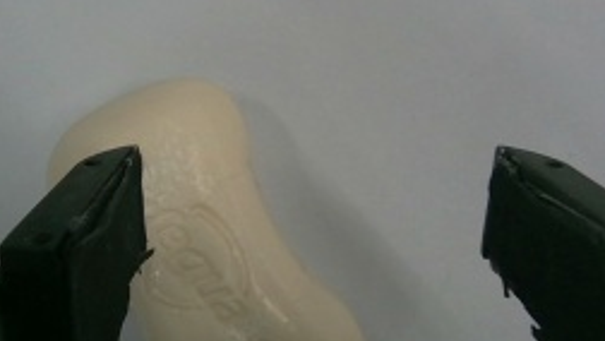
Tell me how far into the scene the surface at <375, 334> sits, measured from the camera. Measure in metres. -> About 0.149 metres
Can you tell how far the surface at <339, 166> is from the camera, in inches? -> About 6.1 inches
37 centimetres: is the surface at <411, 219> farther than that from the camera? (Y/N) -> N
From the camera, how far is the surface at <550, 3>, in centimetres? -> About 17.3 centimetres
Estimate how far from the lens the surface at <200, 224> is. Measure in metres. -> About 0.112 metres
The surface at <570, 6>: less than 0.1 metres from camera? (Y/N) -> N
